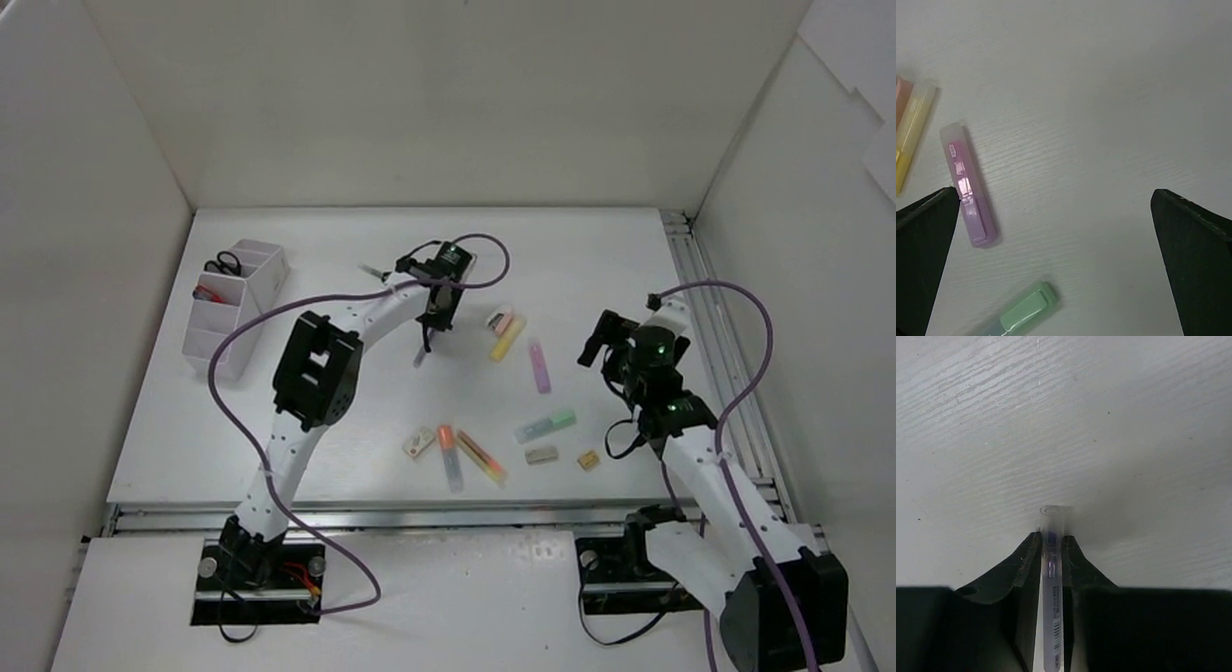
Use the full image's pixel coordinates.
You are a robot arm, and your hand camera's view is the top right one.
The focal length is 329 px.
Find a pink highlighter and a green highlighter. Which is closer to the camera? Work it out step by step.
Pink highlighter: pixel (970, 184), depth ≈ 29.1 cm
Green highlighter: pixel (1007, 317), depth ≈ 25.9 cm
Compare the depths: 25.9 < 29.1
Answer: green highlighter
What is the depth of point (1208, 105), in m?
0.269
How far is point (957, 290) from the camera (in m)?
0.288
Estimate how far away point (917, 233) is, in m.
0.107
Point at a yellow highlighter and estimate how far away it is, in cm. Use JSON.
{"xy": [907, 151], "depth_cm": 31.7}
